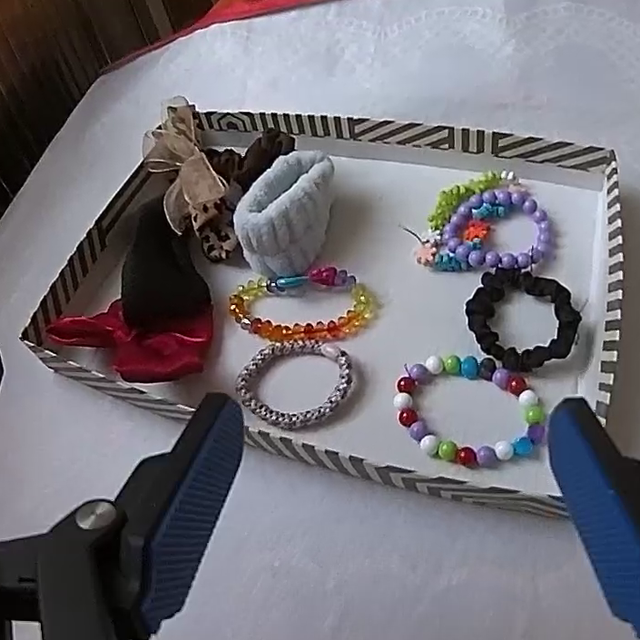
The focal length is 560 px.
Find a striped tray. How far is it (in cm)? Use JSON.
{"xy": [539, 161], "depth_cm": 35.8}
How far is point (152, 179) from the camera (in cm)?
39.0
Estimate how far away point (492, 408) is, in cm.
27.0
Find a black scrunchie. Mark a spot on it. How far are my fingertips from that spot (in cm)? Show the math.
Where the fingertips would meet: pixel (395, 412), depth ≈ 12.9 cm
Black scrunchie: pixel (494, 288), depth ≈ 30.7 cm
Ahead = object depth − fingertip depth = 30.7 − 12.9 = 17.8 cm
Right of the fingertips ≈ 5.7 cm
Down from the fingertips ≈ -2.0 cm
Total distance = √(ahead² + right² + down²) = √(17.8² + 5.7² + (-2.0)²) = 18.8 cm
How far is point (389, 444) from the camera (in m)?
0.264
